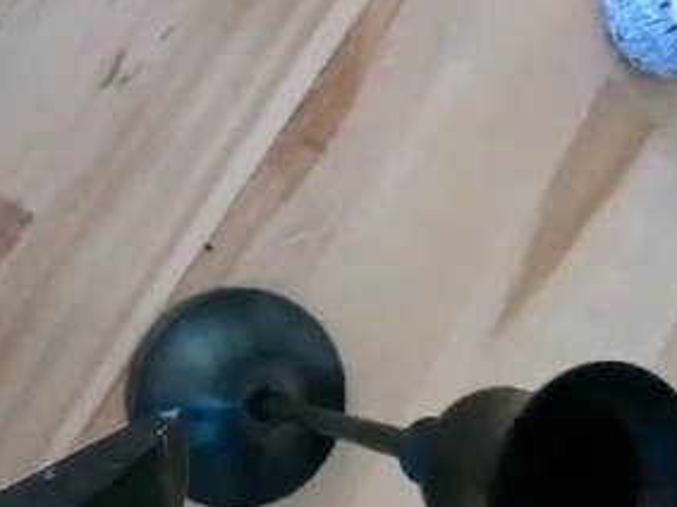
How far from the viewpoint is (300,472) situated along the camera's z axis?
9.73 inches

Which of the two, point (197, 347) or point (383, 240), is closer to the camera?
point (197, 347)

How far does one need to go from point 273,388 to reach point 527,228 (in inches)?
4.86

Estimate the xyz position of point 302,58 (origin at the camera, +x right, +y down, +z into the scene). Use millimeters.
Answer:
(-12, -65, 268)

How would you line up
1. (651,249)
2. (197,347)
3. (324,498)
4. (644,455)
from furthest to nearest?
(651,249) → (324,498) → (197,347) → (644,455)

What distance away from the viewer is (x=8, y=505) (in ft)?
0.244

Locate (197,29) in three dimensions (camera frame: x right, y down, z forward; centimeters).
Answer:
(-4.5, -7.1, 25.5)

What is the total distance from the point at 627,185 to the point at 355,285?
5.10 inches

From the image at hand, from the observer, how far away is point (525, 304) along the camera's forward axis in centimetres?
29.6

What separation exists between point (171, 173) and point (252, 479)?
99mm

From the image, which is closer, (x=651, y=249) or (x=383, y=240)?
(x=383, y=240)

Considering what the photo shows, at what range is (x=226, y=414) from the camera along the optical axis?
23.1 cm

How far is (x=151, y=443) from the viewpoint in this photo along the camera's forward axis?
91 millimetres

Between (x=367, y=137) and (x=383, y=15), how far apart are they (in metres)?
0.044

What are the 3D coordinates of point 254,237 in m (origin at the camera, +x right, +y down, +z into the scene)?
(-0.027, -0.005, 0.258)

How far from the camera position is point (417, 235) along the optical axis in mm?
280

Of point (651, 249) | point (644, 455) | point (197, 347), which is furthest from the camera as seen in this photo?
point (651, 249)

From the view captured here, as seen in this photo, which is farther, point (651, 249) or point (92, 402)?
point (651, 249)

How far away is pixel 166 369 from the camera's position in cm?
23.1

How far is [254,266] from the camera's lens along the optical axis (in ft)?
0.843

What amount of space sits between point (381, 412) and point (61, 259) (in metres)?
0.117

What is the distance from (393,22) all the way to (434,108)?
33 millimetres

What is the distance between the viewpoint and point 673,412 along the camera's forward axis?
3.75 inches
